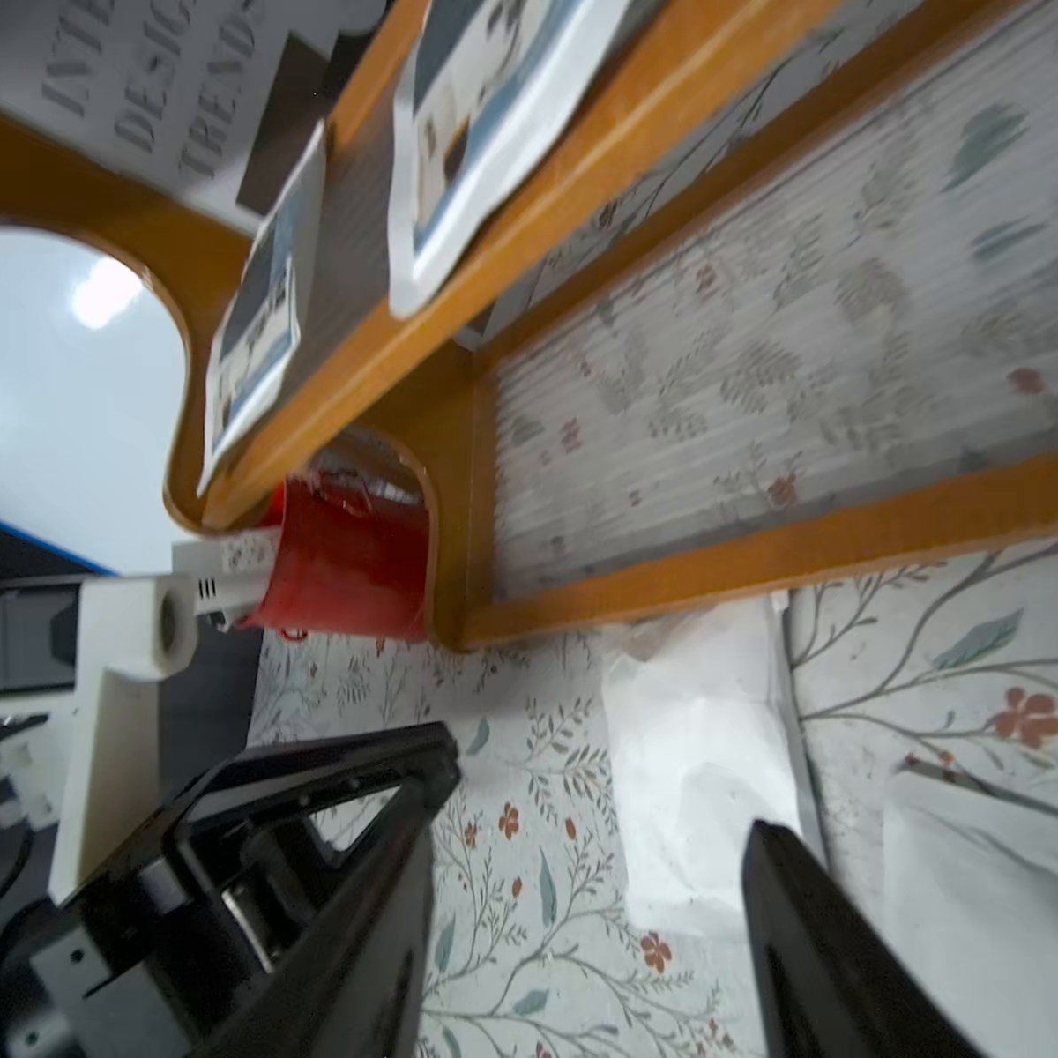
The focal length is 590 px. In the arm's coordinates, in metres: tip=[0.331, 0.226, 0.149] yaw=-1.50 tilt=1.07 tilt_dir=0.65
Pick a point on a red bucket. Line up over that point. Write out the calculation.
Red bucket: pixel (348, 582)
Spot straight below the gripper: (907, 813)
Gap right in the image ≈ -0.278 m
Gap up in the image ≈ 0.107 m
Image right, in the arm's axes = (cos(yaw), sin(yaw)) = (cos(-1.50), sin(-1.50)) = (0.071, -0.997)
Image up, in the arm's axes = (-sin(yaw), cos(yaw)) = (0.997, 0.071)
Move = gap right × image right + gap up × image up = -0.278 × (0.071, -0.997) + 0.107 × (0.997, 0.071) = (0.087, 0.285) m
New position = tip + move = (0.331, 0.226) + (0.087, 0.285) = (0.418, 0.511) m
Distance to move = √(0.087² + 0.285²) = 0.298 m
Lined up before the move (within 0.02 m)? 0.298 ≥ 0.02, so no
